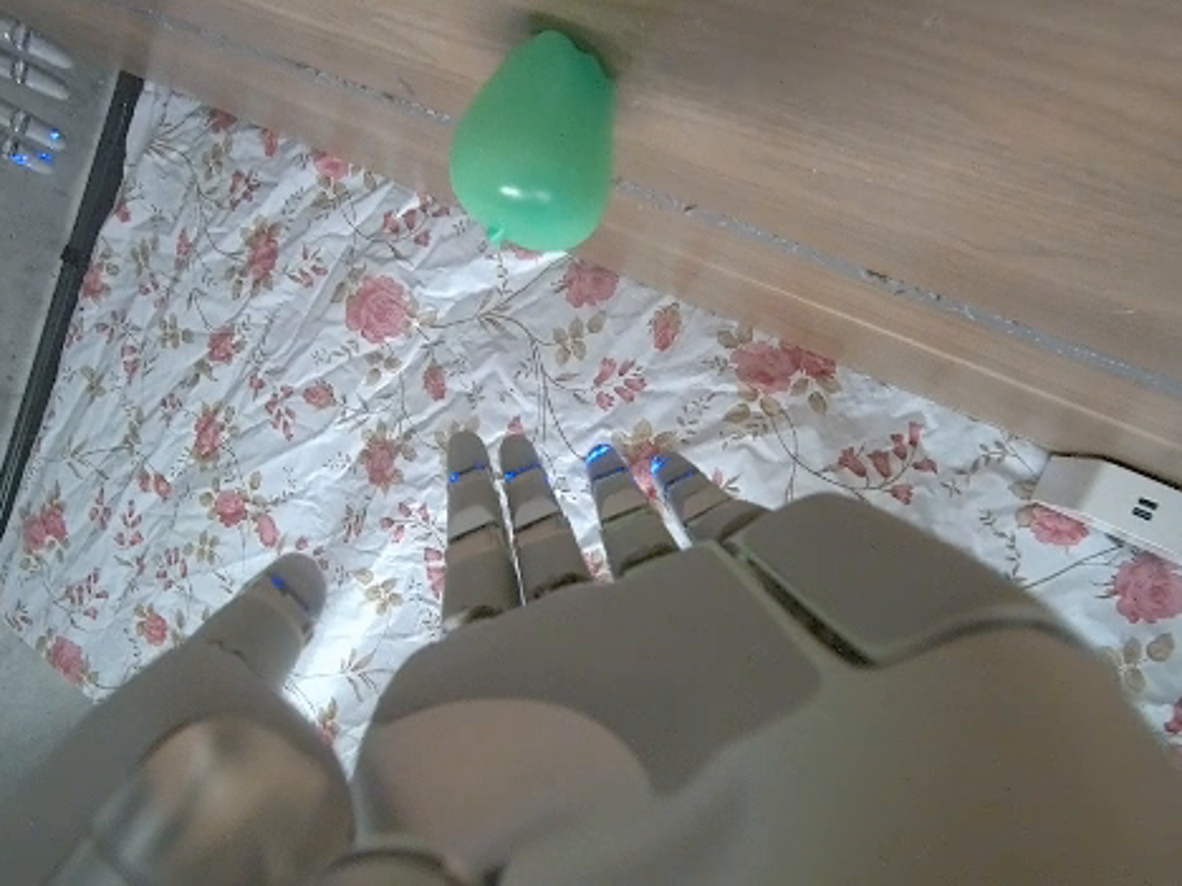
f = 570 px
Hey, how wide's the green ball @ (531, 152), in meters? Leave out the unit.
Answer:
0.062
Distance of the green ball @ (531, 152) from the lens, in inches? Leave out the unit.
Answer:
8.7
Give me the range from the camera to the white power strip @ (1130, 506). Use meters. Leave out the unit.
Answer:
0.454
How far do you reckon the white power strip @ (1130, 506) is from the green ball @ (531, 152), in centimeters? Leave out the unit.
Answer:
55.1
